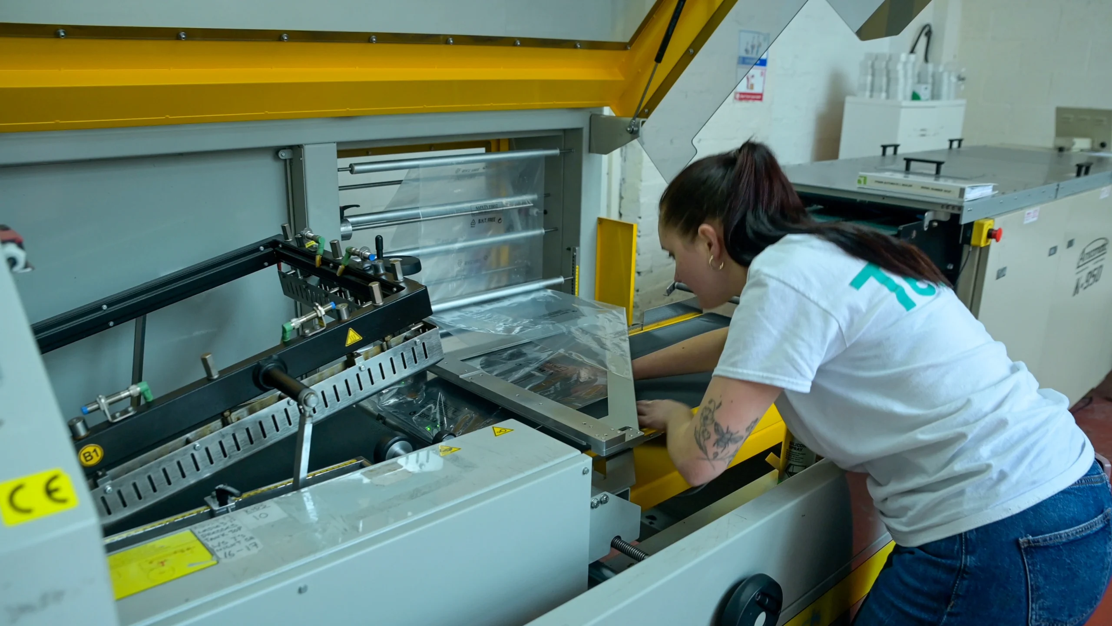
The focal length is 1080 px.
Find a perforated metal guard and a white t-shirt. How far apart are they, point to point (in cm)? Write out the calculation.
Perforated metal guard: at (263, 428), depth ≈ 160.5 cm
White t-shirt: at (901, 389), depth ≈ 179.7 cm
Difference across the image ≈ 101.0 cm
Depth difference = 179.7 - 160.5 = 19.2 cm
Straight-line distance = sqrt(difference across the image^2 + depth difference^2) = sqrt(101.0^2 + 19.2^2) = 102.8 cm
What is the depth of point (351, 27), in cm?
198.4
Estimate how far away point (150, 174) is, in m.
1.985
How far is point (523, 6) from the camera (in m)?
2.195
